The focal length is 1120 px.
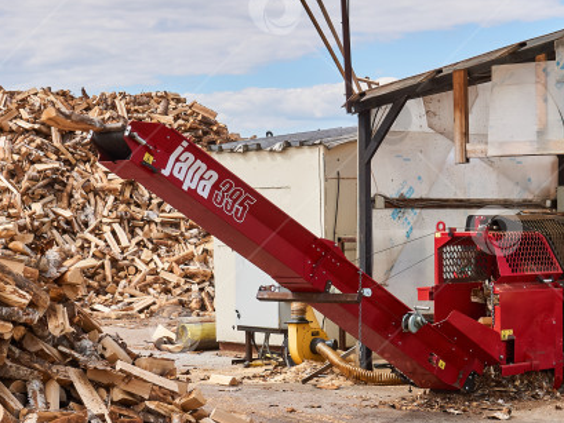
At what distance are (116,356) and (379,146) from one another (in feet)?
17.5

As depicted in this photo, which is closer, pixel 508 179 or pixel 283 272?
pixel 283 272

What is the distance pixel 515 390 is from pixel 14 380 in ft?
16.9

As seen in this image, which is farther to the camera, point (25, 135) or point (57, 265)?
point (25, 135)

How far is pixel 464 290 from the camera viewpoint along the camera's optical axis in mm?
11289

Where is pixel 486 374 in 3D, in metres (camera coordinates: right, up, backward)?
(2.03, -1.62, -11.13)

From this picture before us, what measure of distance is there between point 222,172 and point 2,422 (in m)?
2.73

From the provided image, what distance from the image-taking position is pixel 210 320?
16826 millimetres

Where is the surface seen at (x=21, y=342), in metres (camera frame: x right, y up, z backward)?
(-2.03, -1.02, -8.64)

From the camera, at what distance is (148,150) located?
8838 mm

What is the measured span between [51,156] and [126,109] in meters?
3.57

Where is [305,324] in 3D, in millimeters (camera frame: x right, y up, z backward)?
(281, -1361, -13430)

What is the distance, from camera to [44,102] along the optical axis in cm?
2864

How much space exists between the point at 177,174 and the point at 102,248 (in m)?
15.8

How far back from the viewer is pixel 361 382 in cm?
1262

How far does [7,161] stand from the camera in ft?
84.7

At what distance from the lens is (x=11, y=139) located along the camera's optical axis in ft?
88.2

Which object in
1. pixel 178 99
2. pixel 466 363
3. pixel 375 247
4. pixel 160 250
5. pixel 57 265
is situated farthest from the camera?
pixel 178 99

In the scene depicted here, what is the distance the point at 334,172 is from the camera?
46.5 feet

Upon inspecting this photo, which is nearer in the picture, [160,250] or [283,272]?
[283,272]

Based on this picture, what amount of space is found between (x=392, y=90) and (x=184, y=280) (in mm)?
12022

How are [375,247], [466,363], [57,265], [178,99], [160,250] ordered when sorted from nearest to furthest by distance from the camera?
[57,265] → [466,363] → [375,247] → [160,250] → [178,99]

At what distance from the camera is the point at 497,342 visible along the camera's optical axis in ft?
34.9
